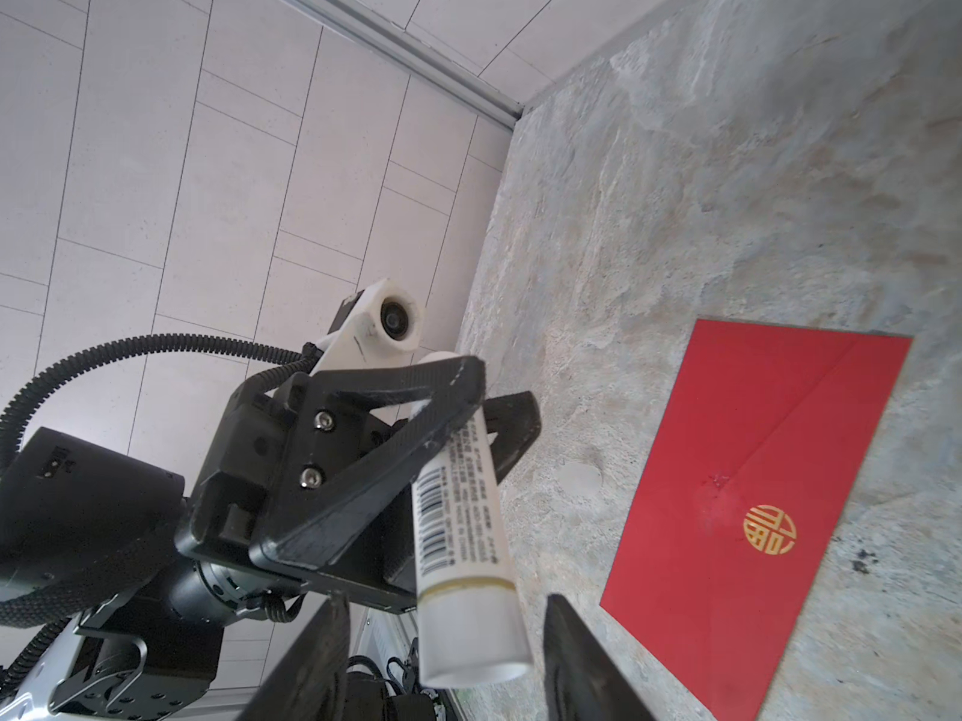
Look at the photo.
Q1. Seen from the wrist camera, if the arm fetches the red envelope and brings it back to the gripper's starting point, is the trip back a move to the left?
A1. Yes

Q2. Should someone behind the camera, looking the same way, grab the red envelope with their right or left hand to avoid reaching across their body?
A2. Right

